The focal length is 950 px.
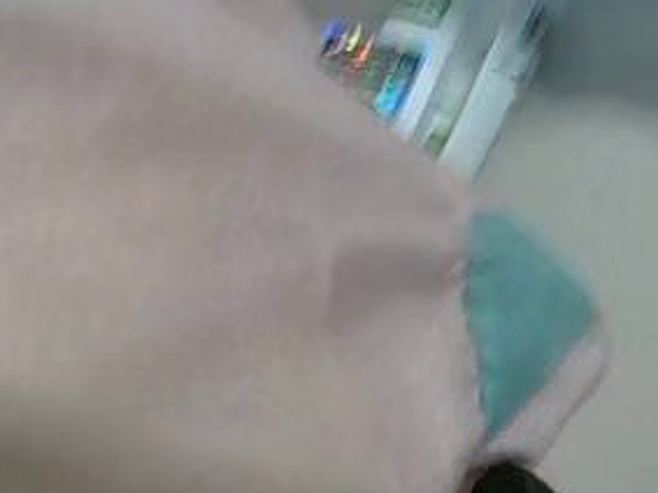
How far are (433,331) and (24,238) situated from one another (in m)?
0.036

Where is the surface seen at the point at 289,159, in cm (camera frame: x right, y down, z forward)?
(-0.3, -0.7, 8.1)

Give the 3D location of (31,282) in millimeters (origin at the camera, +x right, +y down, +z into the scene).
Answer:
(-20, 2, 64)

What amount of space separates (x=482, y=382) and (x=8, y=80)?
46 millimetres

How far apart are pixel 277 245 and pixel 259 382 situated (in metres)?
0.012

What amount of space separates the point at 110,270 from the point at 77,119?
12 mm

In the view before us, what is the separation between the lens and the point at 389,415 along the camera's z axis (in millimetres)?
75

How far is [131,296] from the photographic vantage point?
0.066 m

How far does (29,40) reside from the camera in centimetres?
7.1

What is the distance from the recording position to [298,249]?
0.077 m

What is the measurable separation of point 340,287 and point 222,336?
0.044ft

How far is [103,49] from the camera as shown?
0.074 meters

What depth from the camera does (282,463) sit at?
6.6cm

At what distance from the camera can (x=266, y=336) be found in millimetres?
72

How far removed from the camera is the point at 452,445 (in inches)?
3.02

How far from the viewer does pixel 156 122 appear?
7.4cm

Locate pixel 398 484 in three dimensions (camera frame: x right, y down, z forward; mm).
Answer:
(5, 18, 70)
